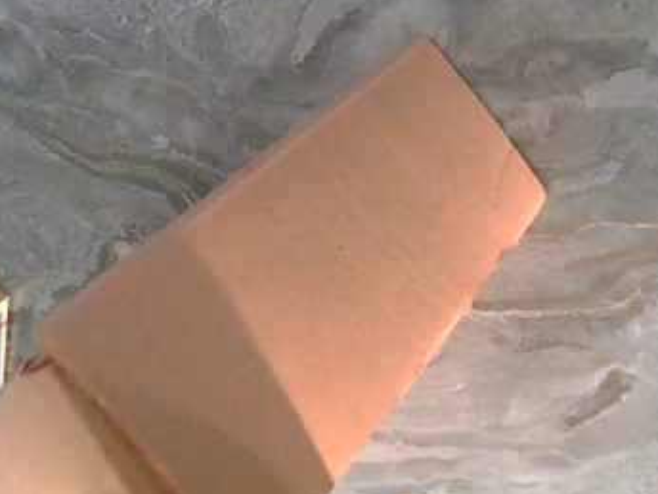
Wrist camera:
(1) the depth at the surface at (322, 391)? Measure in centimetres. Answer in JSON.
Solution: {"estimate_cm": 11.0}
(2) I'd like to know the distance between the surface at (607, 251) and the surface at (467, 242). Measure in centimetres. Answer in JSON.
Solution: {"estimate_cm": 3.5}
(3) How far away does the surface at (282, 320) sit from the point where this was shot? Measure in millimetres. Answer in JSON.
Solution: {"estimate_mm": 108}
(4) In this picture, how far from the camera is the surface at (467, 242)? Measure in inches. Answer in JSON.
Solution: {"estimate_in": 5.5}
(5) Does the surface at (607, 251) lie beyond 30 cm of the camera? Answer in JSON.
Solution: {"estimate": false}
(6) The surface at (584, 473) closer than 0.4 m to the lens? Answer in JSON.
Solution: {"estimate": true}
